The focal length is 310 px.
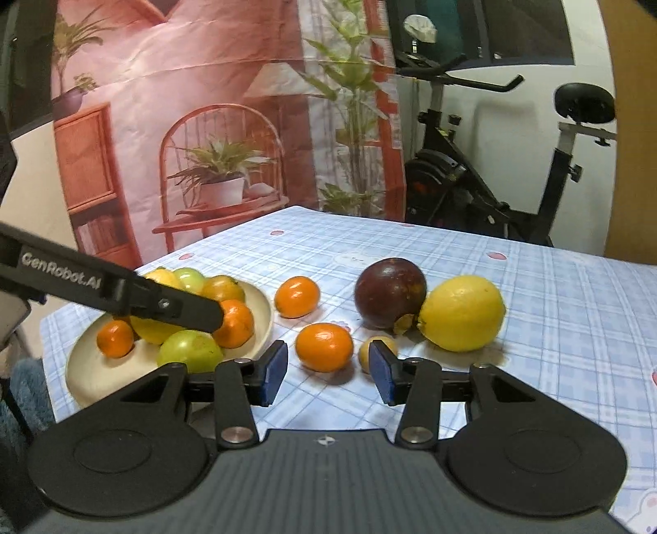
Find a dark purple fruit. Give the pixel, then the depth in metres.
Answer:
[390, 292], 0.219 metres

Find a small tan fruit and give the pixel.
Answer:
[365, 354]

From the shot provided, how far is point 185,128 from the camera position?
778 mm

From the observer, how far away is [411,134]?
1.422 metres

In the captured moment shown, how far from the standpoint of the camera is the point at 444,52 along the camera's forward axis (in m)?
1.271

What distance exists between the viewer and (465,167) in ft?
3.362

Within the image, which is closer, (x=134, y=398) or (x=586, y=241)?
(x=134, y=398)

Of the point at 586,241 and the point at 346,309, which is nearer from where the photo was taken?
the point at 346,309

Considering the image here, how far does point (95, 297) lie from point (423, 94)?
169.8 cm

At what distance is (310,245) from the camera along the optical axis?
0.448 meters

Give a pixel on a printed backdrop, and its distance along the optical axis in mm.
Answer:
(205, 123), 802 mm

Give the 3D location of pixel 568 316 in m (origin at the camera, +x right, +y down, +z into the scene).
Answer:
(0.228, 0.043, 0.222)

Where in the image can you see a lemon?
[462,312]

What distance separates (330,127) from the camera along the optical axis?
0.989m

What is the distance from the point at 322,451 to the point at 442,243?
40.3cm

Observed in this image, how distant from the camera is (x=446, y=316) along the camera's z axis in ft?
0.633

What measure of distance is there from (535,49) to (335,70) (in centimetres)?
91.2

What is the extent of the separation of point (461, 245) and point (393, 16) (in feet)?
5.532

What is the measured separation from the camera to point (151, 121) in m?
0.720

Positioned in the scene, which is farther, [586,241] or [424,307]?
[586,241]

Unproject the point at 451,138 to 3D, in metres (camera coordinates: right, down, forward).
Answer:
(0.486, -0.516, 1.048)
